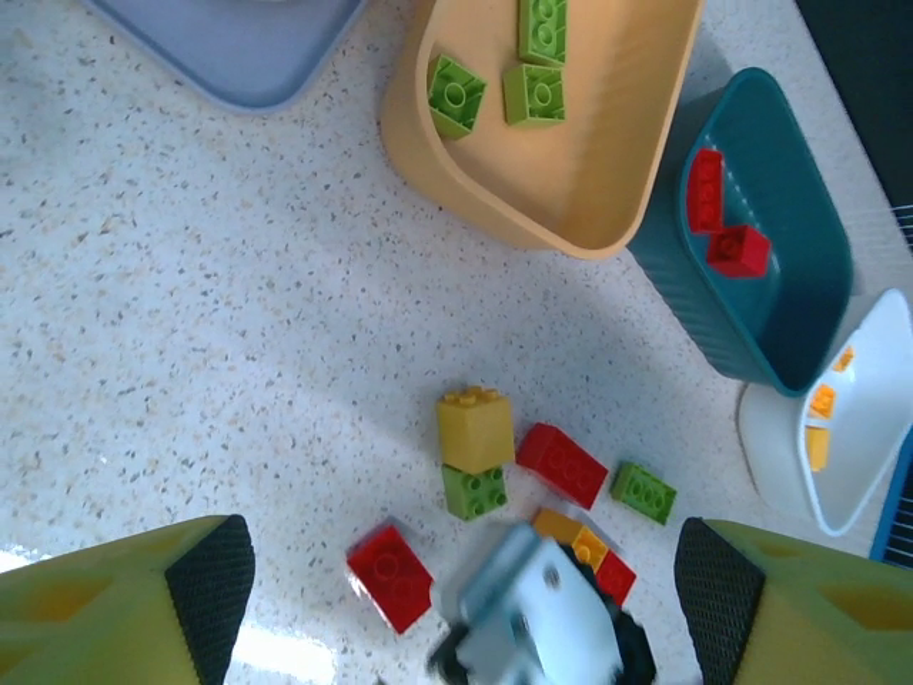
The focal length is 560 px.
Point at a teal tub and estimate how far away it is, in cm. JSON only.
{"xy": [765, 328], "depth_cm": 51.1}
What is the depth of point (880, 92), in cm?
57.1
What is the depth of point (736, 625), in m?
0.075
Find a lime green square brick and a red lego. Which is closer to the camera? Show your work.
Lime green square brick: pixel (638, 488), depth ≈ 42.3 cm
Red lego: pixel (549, 453), depth ≈ 35.4 cm
Comparison: 35.4 < 42.3
Closer: red lego
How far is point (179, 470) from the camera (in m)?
0.257
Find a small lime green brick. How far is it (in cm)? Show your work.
Location: (474, 495)
Edge pixels: (445, 494), (504, 487)
Size in pixels = sqrt((504 - 445)^2 + (494 - 487)^2) = 59 px
Real size ≈ 3.6 cm
Depth = focal length * real size / size in pixels = 560 * 3.6 / 59 = 34.2 cm
